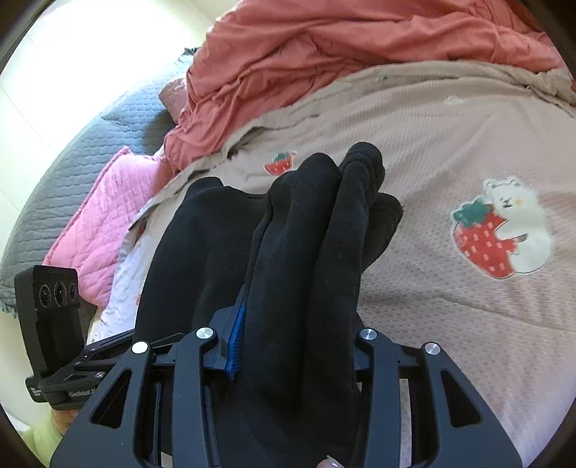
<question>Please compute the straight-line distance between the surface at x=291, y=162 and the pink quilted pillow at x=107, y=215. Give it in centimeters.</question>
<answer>80.1</answer>
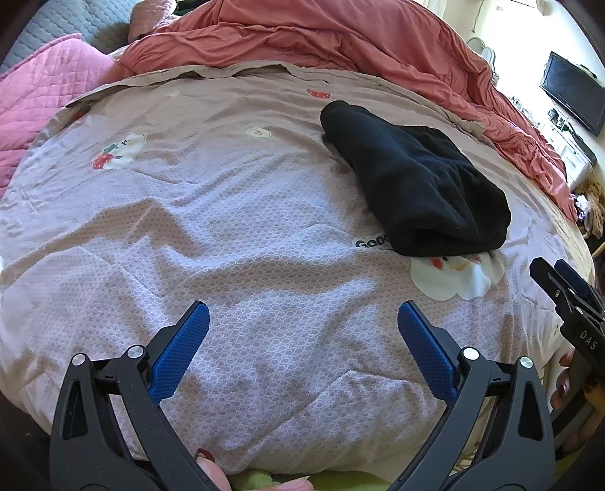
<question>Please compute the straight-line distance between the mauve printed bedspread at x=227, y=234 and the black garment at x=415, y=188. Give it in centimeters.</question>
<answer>15.9</answer>
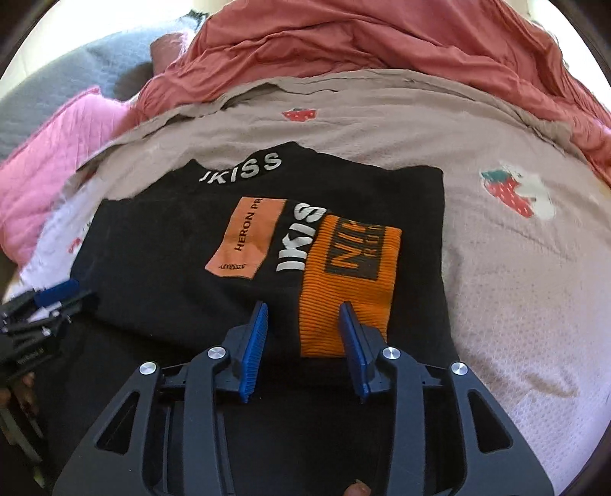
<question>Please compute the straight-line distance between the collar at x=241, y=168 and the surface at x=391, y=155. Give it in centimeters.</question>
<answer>15.5</answer>
